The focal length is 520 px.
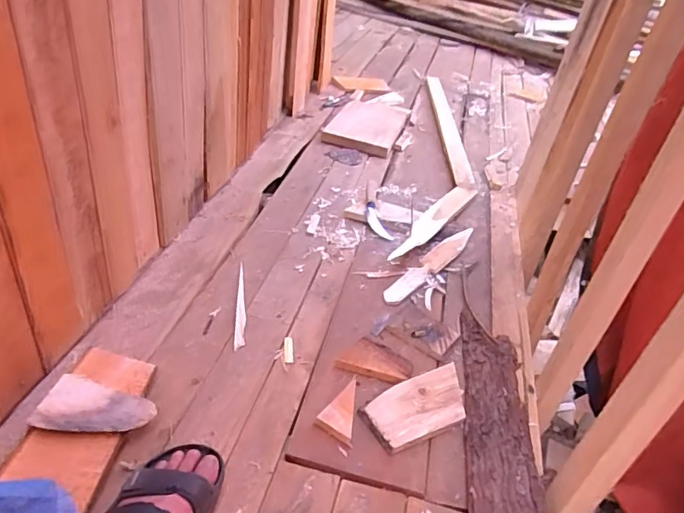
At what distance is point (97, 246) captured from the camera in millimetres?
816

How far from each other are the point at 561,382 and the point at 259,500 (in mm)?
478

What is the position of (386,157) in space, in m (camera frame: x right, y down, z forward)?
(0.122, -0.272, 1.424)

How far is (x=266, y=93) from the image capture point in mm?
1453

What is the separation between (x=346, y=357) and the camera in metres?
0.84

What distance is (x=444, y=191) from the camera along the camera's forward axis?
132.6cm

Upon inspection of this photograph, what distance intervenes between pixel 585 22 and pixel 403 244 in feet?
2.03

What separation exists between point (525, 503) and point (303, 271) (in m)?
0.55

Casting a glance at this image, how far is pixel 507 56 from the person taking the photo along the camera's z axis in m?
2.42

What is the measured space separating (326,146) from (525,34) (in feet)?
5.14

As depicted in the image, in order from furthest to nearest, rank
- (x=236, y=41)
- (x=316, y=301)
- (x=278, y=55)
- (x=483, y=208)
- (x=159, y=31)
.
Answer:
(x=278, y=55), (x=483, y=208), (x=236, y=41), (x=316, y=301), (x=159, y=31)

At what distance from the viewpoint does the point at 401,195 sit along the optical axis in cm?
130.4

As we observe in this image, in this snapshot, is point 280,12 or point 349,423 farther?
point 280,12

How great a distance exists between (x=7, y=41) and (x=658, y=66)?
0.82m

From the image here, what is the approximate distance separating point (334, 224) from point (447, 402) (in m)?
0.51

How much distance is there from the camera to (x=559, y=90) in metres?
1.21

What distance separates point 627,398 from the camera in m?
0.57

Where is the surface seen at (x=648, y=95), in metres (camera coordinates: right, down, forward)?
(0.451, -0.237, 0.765)

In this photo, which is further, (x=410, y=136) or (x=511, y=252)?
(x=410, y=136)

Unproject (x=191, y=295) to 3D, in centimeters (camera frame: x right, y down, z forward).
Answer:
(-26.5, 6.8, 91.5)

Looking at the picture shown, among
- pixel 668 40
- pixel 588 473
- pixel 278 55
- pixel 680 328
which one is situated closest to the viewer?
pixel 680 328

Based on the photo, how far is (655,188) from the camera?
0.62 meters

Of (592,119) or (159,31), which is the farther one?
(592,119)
